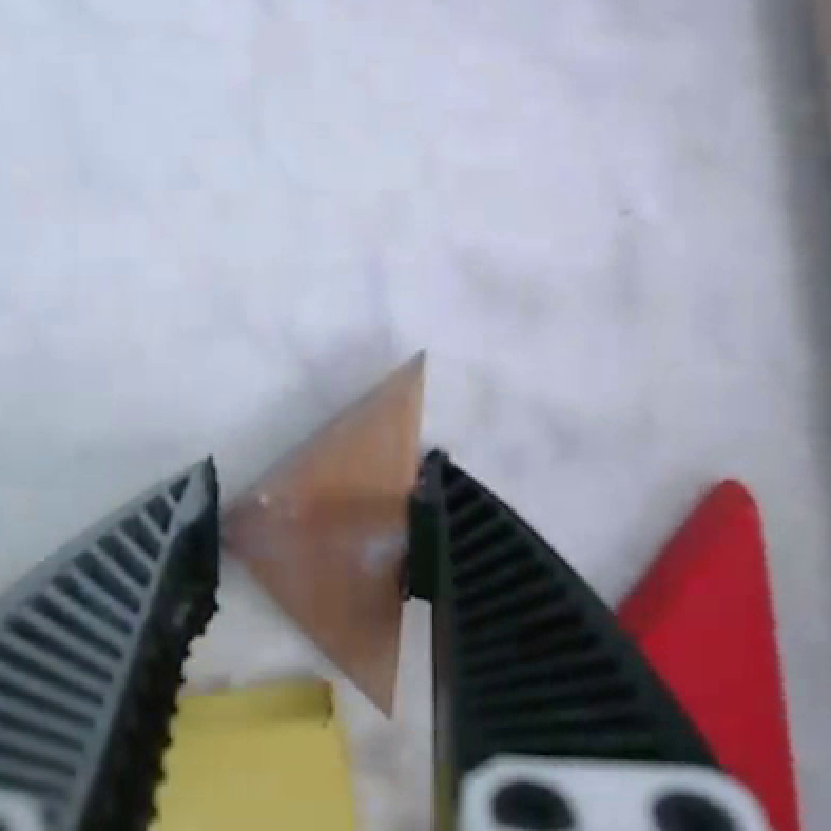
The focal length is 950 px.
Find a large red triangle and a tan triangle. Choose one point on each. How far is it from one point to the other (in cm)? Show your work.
Large red triangle: at (699, 610), depth ≈ 11.9 cm
Tan triangle: at (319, 526), depth ≈ 11.7 cm
Difference across the image ≈ 4.8 cm
Depth difference = 11.9 − 11.7 = 0.2 cm
Total distance = √(difference across the image² + depth difference²) = √(4.8² + 0.2²) = 4.8 cm
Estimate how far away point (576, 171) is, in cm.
11.4
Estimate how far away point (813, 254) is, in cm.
11.5
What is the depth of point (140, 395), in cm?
12.5
